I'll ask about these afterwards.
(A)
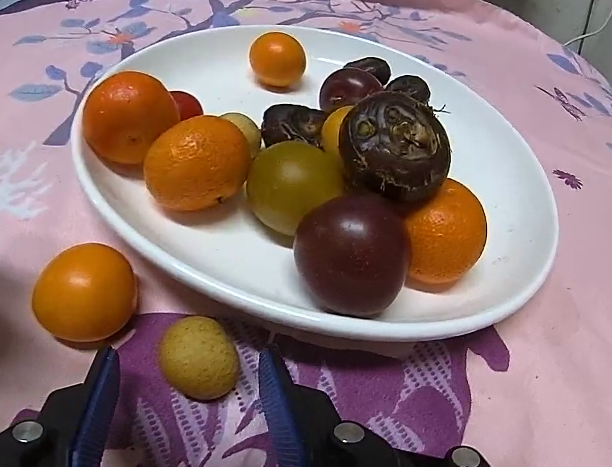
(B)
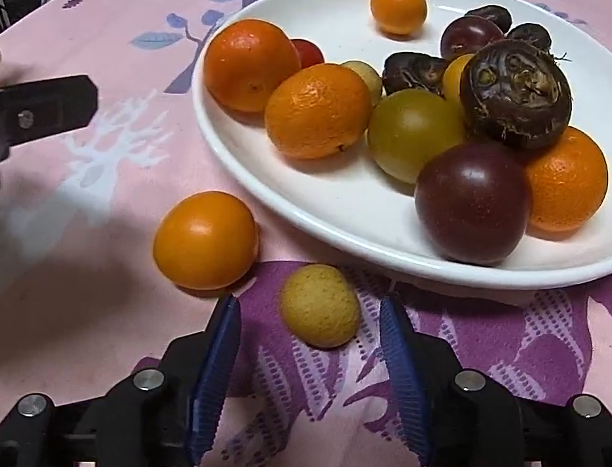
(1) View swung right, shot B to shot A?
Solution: Yes
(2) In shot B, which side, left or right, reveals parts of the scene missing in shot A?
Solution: Left
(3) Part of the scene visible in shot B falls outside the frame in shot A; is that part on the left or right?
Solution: Left
